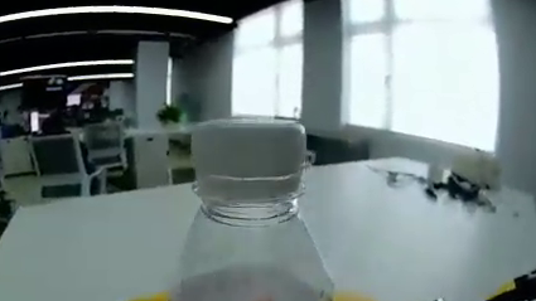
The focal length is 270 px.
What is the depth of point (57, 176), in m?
1.618
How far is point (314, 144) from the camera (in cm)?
279.6
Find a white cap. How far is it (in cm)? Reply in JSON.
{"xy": [249, 160], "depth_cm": 6.4}
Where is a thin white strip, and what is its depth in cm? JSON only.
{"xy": [69, 9], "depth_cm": 246.6}
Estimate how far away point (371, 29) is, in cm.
227.7
